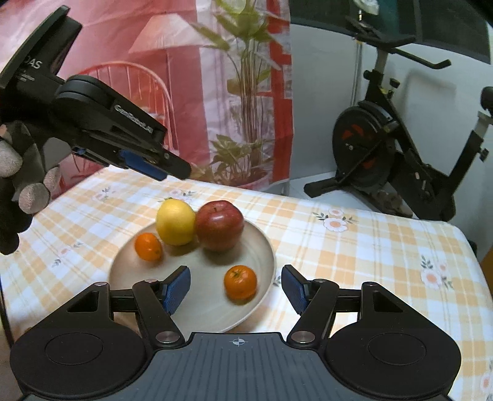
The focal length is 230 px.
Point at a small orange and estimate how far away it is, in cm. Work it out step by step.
Position in the image: (240, 279)
Opposite edges: (240, 265), (240, 300)
Size in the image = 300 − 265 = 35 px
Real size ≈ 3.6 cm
Distance from the camera = focal length × real size ÷ size in the image = 230 × 3.6 ÷ 35 = 23.7 cm
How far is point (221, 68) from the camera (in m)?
0.653
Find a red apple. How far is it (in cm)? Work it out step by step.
Position in the image: (219, 221)
Opposite edges: (217, 200), (222, 251)
Size in the image = √((222 − 217)² + (251 − 200)²) = 51 px
Real size ≈ 6.1 cm
Distance from the camera = focal length × real size ÷ size in the image = 230 × 6.1 ÷ 51 = 27.5 cm
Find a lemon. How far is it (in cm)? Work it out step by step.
Position in the image: (175, 219)
Opposite edges: (175, 245), (176, 199)
Size in the image = √((176 − 175)² + (245 − 199)²) = 46 px
Real size ≈ 5.9 cm
Distance from the camera = focal length × real size ÷ size in the image = 230 × 5.9 ÷ 46 = 29.5 cm
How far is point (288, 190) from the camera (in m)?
1.113
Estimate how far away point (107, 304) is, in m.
0.068
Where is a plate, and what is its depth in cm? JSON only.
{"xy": [206, 309], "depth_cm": 22.3}
